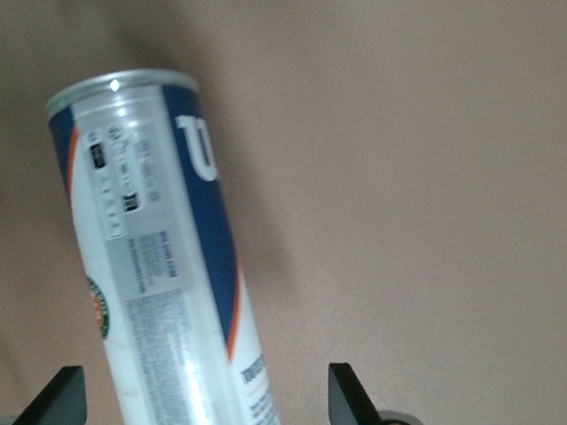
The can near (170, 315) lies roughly 2.6 cm from the fingertips.
